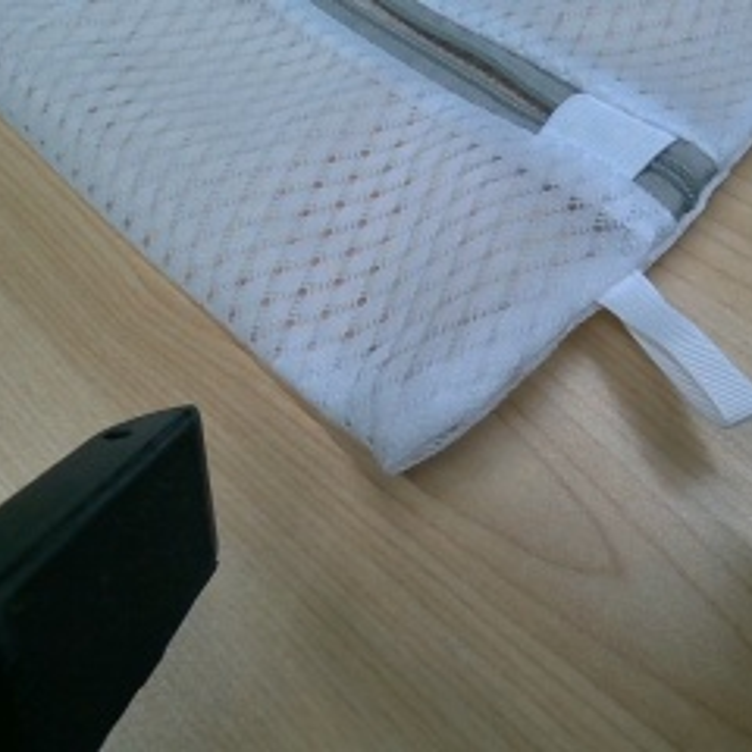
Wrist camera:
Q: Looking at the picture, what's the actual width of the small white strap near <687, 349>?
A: 1.1 cm
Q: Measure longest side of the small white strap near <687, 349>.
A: 3.4 cm
